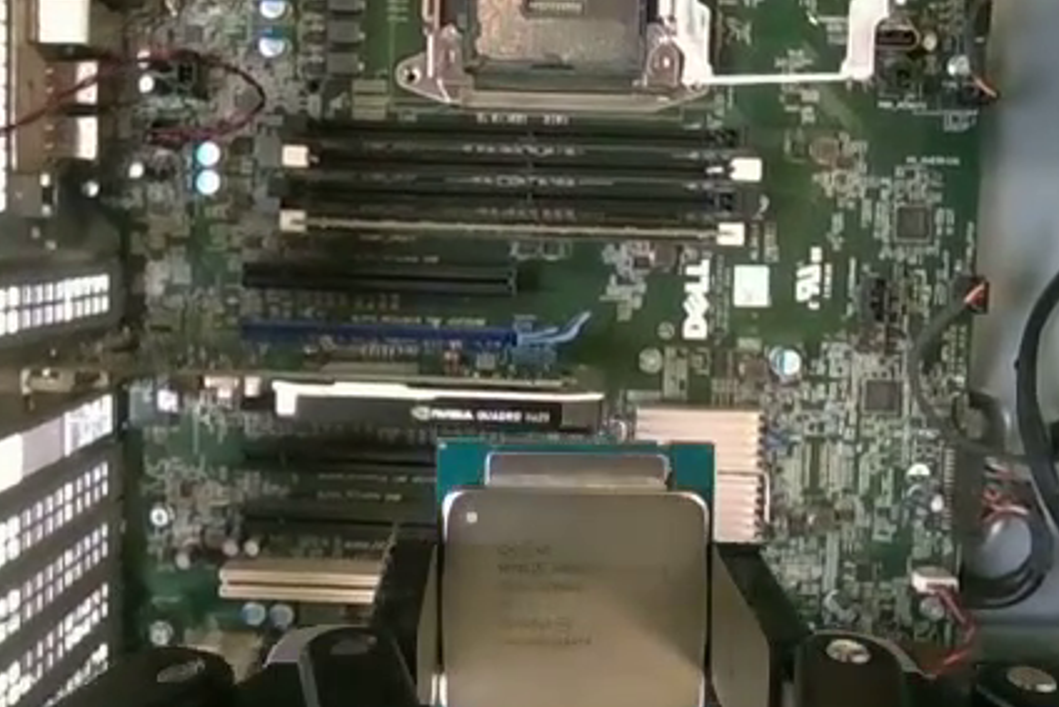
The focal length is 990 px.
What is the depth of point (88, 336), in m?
0.307
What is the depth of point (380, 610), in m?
0.132
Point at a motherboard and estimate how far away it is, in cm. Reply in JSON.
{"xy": [555, 96], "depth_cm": 32.5}
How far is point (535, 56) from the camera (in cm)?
32.4
